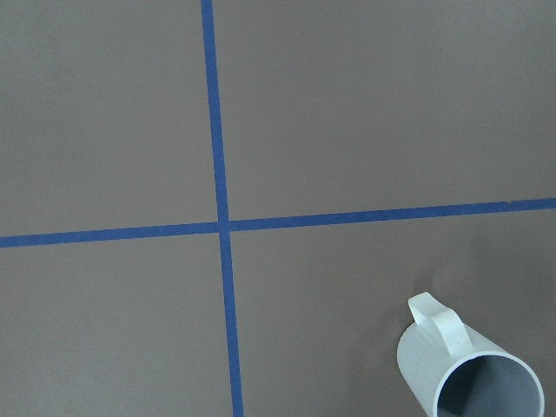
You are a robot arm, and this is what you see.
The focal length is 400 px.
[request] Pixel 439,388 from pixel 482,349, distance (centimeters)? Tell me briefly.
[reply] The distance separating pixel 439,388 and pixel 482,349 is roughly 4.2 centimeters.
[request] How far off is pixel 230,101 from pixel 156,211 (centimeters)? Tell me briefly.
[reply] Going straight from pixel 156,211 to pixel 230,101 covers 12.1 centimeters.
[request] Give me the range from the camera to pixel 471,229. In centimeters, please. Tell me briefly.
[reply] In camera coordinates, pixel 471,229 has a depth of 37.7 centimeters.
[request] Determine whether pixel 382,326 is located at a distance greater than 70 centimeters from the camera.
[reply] no
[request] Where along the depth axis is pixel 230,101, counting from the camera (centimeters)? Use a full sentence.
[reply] Seen from the camera, pixel 230,101 lies at a depth of 36.6 centimeters.
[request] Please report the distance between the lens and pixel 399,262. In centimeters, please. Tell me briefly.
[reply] The camera's distance to pixel 399,262 comes out to 37.8 centimeters.
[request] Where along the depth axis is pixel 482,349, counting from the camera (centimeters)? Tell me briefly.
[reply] The camera's distance to pixel 482,349 comes out to 29.1 centimeters.
